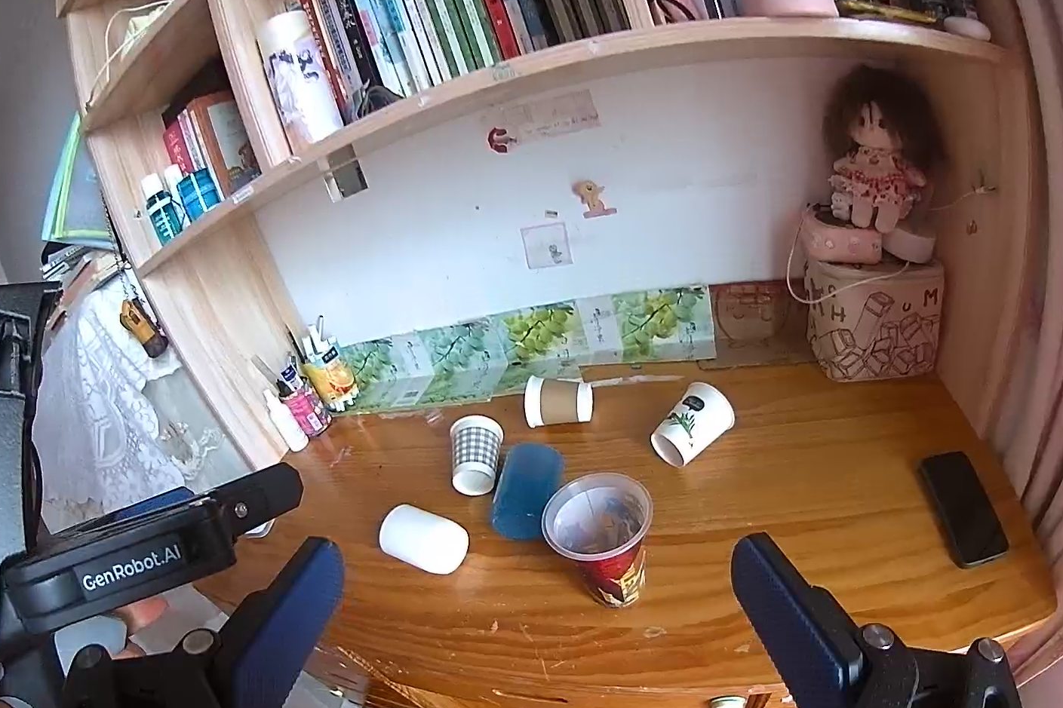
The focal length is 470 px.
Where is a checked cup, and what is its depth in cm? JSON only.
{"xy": [474, 454], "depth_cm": 57.0}
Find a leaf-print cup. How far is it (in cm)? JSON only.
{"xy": [692, 424], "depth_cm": 50.5}
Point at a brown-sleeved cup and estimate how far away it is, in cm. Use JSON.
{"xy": [557, 401], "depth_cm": 62.5}
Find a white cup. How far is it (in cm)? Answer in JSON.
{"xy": [424, 539], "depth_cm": 47.6}
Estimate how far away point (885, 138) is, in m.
0.379
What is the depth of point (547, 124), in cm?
57.4
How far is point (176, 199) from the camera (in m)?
0.522
